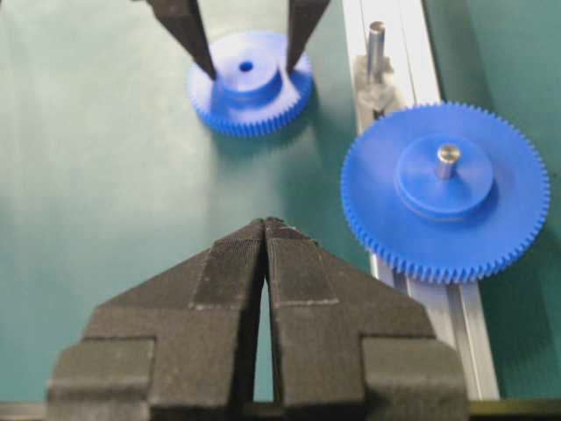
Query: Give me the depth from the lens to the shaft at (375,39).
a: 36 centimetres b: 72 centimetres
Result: a
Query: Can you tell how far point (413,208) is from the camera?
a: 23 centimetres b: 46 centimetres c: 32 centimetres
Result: c
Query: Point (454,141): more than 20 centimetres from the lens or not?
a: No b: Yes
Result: b
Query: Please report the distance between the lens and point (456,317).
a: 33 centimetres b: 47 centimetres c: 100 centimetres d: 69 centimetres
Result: a
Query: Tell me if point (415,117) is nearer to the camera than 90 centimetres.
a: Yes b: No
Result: a
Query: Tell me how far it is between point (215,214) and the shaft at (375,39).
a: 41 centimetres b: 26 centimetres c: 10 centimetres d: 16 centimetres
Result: d
